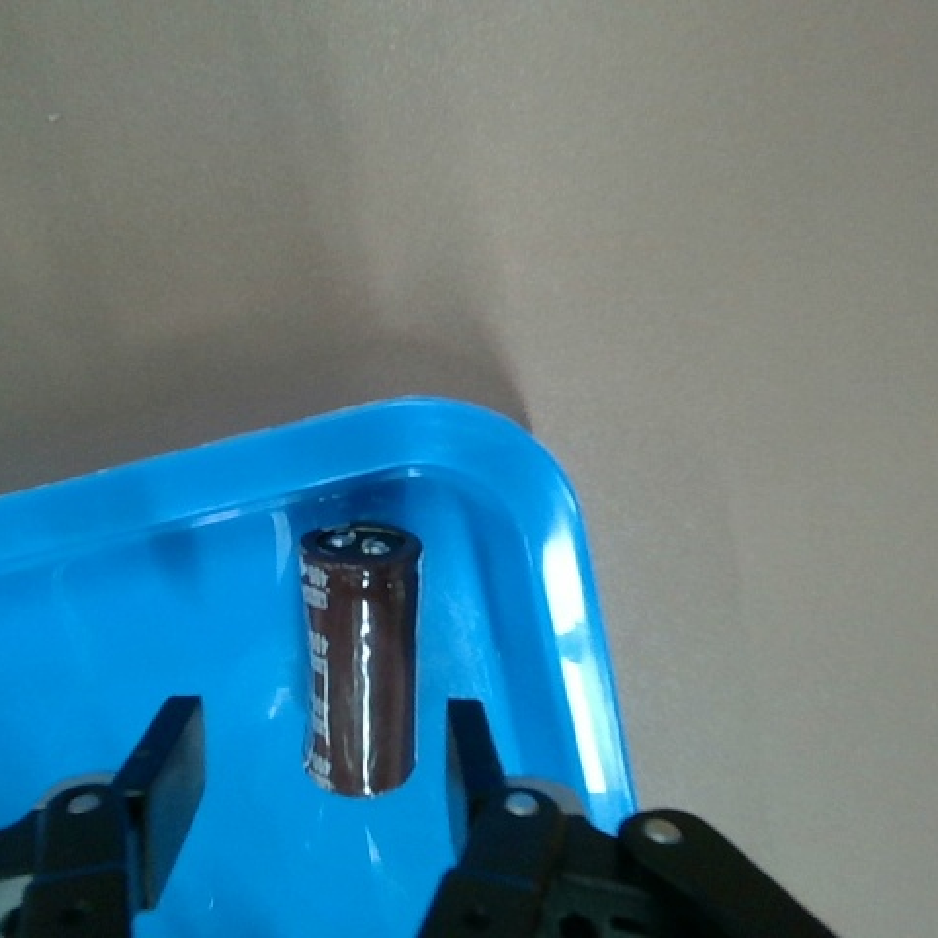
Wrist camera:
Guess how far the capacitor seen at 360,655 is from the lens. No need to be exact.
172 millimetres
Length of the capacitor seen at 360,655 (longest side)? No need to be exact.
66 millimetres
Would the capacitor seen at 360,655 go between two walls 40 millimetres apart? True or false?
True
